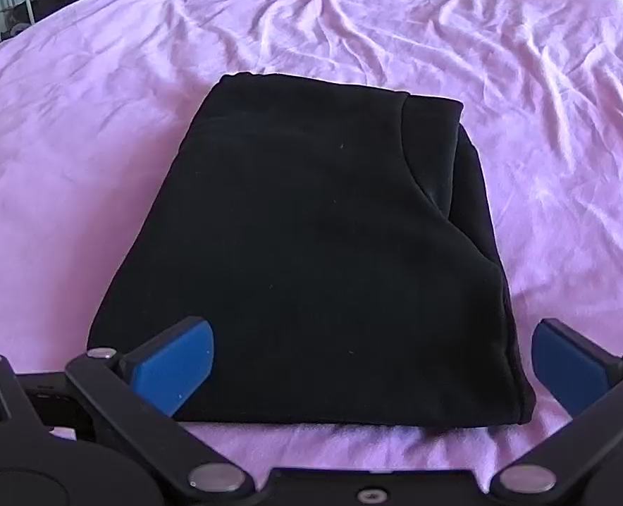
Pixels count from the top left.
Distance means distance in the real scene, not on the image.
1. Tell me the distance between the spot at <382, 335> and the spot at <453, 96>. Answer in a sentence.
Going straight from the spot at <382, 335> to the spot at <453, 96> covers 14.3 inches.
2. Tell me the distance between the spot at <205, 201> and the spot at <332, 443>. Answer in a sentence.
Going straight from the spot at <205, 201> to the spot at <332, 443> covers 8.7 inches.
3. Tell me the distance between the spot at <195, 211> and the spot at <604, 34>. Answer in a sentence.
Going straight from the spot at <195, 211> to the spot at <604, 34> covers 28.4 inches.
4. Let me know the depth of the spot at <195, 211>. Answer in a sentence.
The camera is separated from the spot at <195, 211> by 17.0 inches.
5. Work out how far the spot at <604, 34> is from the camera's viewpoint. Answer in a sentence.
In camera coordinates, the spot at <604, 34> has a depth of 28.3 inches.
